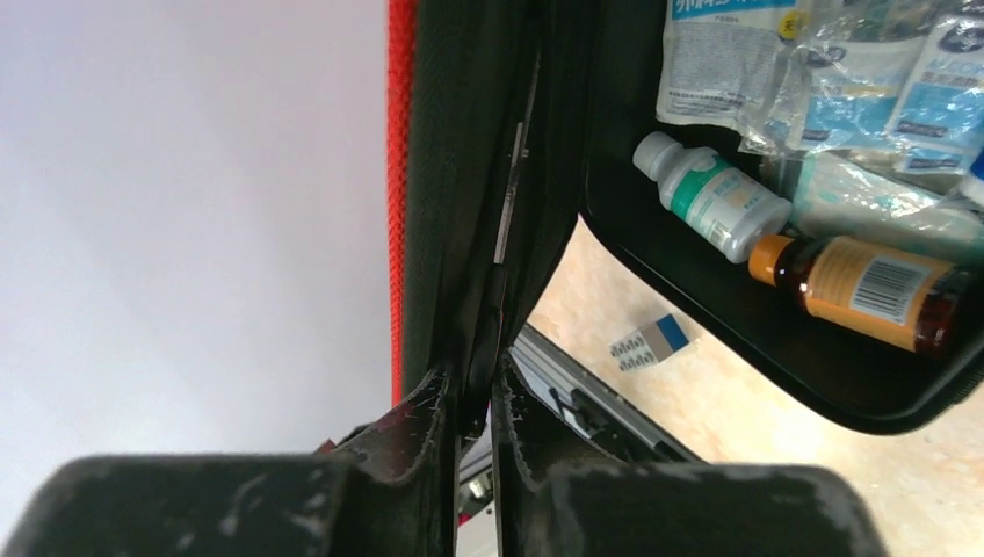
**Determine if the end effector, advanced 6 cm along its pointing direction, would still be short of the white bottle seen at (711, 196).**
Yes.

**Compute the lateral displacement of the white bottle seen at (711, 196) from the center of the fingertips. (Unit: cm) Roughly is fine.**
Right 14 cm.

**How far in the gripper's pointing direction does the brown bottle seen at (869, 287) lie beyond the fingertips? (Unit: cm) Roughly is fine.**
7 cm.

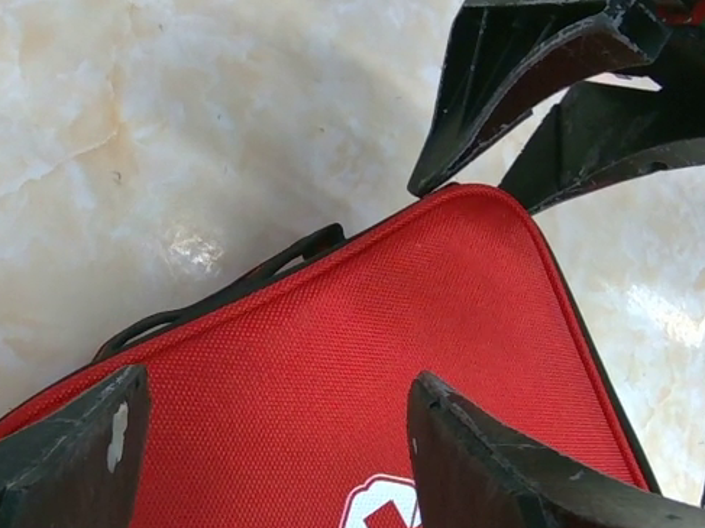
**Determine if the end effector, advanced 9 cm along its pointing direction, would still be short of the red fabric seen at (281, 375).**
No.

